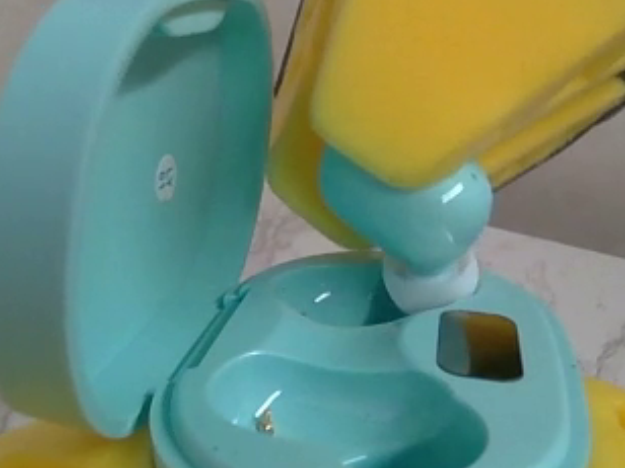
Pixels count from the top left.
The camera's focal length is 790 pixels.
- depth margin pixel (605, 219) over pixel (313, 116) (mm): 639
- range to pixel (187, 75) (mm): 93
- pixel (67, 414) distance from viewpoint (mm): 75
